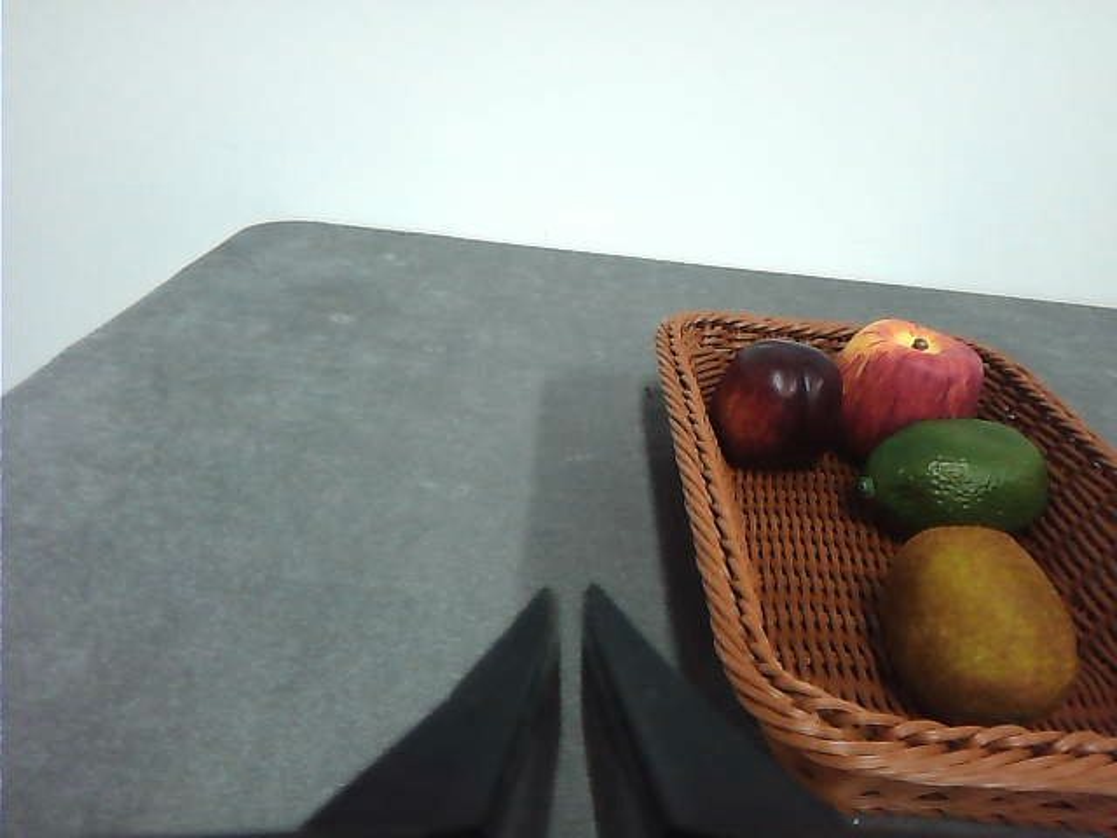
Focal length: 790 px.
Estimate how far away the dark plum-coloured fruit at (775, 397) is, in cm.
38.9
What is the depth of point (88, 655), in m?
0.267
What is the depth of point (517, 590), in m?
0.318
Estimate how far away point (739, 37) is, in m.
0.638
